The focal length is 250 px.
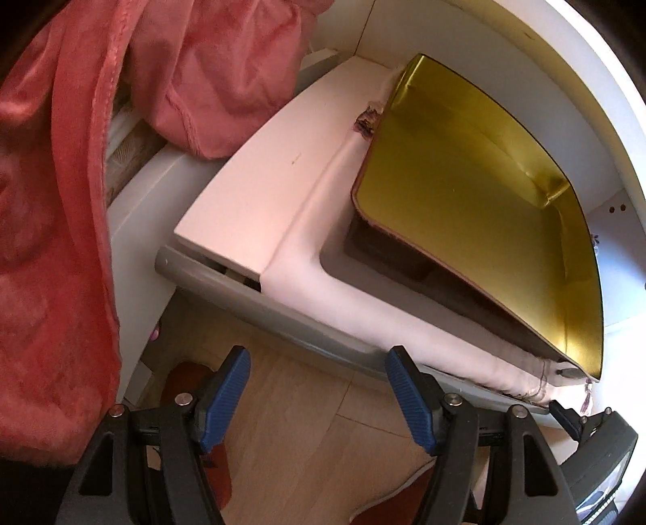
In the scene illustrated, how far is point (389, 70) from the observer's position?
0.908 feet

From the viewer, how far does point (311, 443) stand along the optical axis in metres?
0.356

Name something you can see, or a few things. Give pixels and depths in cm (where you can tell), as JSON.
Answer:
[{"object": "folded pale pink cloth", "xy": [307, 259], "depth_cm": 14.9}, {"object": "gold-lined dark tin box", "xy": [477, 210]}, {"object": "red fleece garment", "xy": [53, 242]}]

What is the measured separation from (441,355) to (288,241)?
12.1 centimetres

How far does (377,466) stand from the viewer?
1.155 feet

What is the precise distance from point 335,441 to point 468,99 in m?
0.559

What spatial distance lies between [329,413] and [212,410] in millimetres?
365

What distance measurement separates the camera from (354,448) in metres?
0.361

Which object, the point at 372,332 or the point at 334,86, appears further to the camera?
the point at 334,86

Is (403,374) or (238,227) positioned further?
(238,227)

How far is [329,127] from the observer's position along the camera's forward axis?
0.661 ft

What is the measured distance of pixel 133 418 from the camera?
0.061 m

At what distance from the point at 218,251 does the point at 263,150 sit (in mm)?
96

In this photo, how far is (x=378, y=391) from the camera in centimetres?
40.0

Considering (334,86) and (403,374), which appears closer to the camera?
(403,374)

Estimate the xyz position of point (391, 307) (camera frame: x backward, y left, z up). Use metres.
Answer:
(-0.146, -0.044, -0.019)

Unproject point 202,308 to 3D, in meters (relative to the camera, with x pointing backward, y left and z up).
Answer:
(-0.403, 0.204, -0.056)

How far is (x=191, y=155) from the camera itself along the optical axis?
0.501ft
